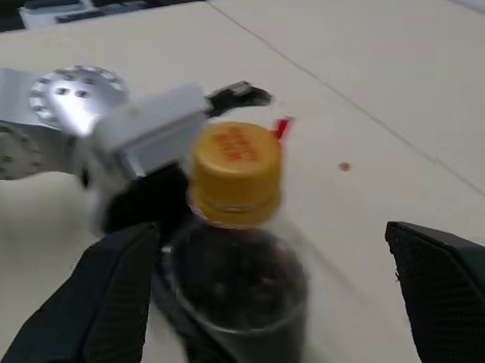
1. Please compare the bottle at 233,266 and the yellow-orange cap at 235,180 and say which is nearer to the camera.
the yellow-orange cap
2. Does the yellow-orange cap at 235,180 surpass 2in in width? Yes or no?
no
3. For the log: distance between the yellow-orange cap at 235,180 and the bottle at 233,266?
3.8cm
